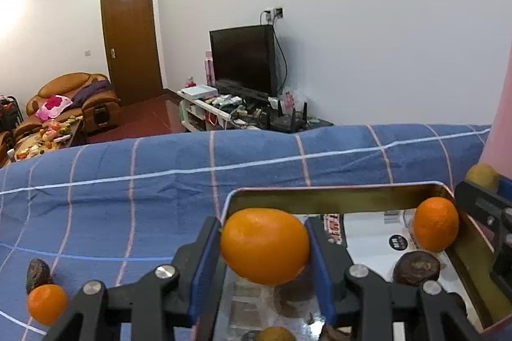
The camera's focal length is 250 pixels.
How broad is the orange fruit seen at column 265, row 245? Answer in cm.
Around 4 cm
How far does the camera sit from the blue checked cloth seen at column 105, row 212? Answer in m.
Around 0.23 m
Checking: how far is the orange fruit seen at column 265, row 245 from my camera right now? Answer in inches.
Around 4 in
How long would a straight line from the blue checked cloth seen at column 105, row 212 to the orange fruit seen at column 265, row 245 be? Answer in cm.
Around 22 cm
